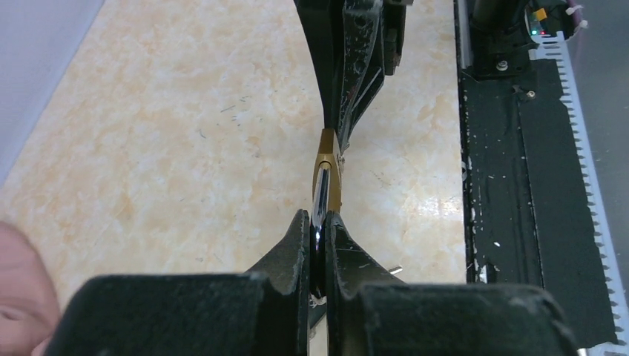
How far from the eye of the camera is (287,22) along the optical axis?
1.782 ft

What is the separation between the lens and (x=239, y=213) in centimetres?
41.3

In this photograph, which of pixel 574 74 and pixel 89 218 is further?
pixel 89 218

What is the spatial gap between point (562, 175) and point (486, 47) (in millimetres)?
195

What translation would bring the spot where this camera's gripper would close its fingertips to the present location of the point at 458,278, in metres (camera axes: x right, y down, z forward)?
(0.145, 0.086, 0.185)

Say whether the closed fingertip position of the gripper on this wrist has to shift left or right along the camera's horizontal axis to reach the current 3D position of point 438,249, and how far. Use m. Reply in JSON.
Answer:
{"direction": "right", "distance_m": 0.129}

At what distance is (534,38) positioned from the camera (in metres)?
0.429

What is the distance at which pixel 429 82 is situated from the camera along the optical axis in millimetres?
438

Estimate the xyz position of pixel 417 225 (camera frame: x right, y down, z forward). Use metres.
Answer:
(0.111, 0.054, 0.364)

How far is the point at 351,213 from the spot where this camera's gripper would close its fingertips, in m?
0.239

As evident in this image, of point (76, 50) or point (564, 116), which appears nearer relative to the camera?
point (564, 116)

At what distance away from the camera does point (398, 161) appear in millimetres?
401

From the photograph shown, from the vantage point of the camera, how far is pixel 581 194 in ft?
1.105

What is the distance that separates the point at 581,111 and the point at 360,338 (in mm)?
465

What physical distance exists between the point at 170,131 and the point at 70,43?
0.371m

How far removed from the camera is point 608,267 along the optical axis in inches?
12.11

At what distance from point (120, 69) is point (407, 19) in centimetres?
51.0

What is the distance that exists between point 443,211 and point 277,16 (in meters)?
0.428

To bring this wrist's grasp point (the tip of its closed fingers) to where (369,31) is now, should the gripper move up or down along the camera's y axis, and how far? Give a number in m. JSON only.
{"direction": "up", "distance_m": 0.110}

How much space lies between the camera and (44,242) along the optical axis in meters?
0.455

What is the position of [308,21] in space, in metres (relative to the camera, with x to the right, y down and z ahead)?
(-0.007, -0.101, 0.205)

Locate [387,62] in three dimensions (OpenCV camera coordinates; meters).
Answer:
(0.055, -0.093, 0.257)

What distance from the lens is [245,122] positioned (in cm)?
47.1

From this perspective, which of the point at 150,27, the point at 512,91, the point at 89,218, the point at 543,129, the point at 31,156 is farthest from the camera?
the point at 150,27

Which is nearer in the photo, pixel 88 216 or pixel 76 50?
pixel 88 216

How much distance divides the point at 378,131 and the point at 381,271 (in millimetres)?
360

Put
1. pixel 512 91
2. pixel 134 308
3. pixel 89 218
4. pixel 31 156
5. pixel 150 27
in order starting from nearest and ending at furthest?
pixel 134 308 → pixel 512 91 → pixel 89 218 → pixel 31 156 → pixel 150 27
